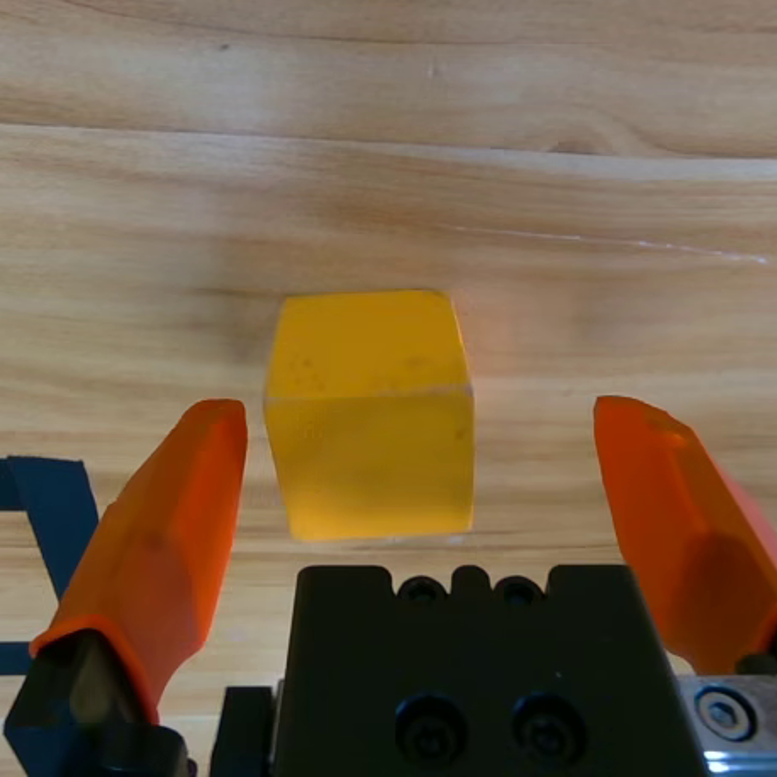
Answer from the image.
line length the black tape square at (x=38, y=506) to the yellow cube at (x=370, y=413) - 12 centimeters
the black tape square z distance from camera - 19 centimeters
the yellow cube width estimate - 4 centimeters
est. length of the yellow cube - 5 centimeters
